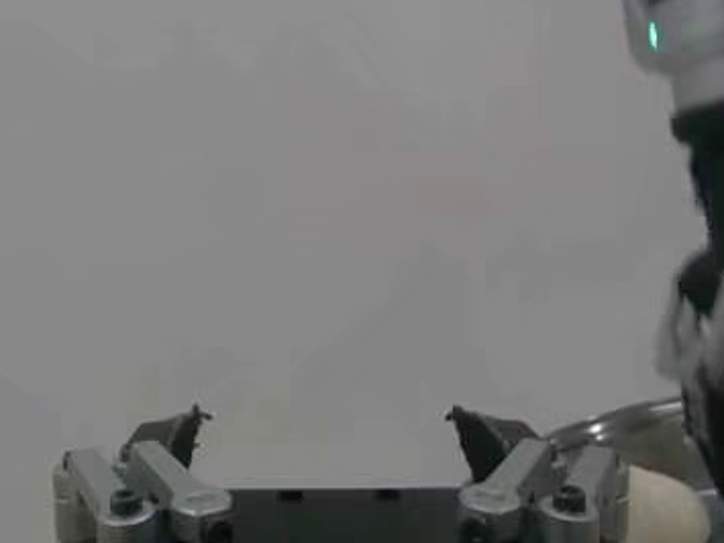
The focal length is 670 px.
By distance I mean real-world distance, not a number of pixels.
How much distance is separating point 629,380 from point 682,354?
39.3 centimetres

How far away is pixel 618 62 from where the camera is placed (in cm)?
70.1

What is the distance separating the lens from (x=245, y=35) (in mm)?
648

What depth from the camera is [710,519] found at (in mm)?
479

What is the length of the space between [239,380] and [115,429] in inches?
5.11

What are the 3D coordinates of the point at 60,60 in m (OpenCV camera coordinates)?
(-0.294, -0.205, 0.622)

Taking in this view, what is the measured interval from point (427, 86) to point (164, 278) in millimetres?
320

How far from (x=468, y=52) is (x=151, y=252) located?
1.213 ft

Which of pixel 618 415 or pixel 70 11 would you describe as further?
pixel 70 11

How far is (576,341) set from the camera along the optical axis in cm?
68.9

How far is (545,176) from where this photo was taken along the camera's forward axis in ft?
2.260

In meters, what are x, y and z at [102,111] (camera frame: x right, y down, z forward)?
(-0.252, -0.155, 0.628)

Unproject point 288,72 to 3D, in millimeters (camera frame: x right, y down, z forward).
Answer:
(-73, -195, 654)

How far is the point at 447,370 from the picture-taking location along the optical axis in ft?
2.203

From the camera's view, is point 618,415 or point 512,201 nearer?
point 618,415

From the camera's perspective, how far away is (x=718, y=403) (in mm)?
313

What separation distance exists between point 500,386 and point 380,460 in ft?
0.455

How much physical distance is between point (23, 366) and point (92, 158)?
0.213 m

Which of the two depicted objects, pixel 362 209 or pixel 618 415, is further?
pixel 362 209

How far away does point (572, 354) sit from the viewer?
688 millimetres

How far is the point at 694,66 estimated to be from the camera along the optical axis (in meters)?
0.305
